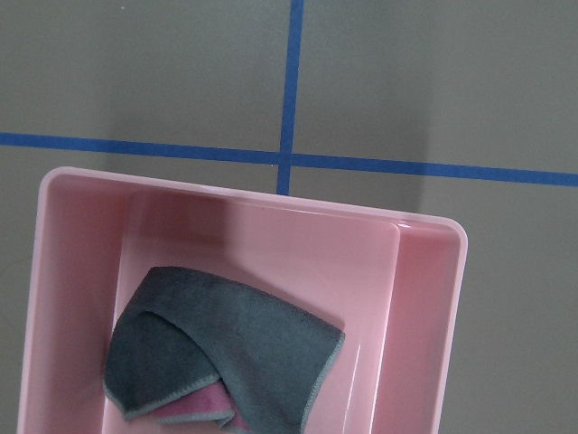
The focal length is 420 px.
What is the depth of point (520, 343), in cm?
34.2
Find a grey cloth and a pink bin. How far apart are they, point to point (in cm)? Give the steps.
Grey cloth: pixel (226, 348), depth ≈ 31.2 cm
Pink bin: pixel (425, 298), depth ≈ 27.5 cm
Difference in the image plane ≈ 14.4 cm
Depth difference = 31.2 − 27.5 = 3.7 cm
Distance = √(difference in the image plane² + depth difference²) = √(14.4² + 3.7²) = 14.9 cm
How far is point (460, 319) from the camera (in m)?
0.34
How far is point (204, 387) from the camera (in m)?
0.31
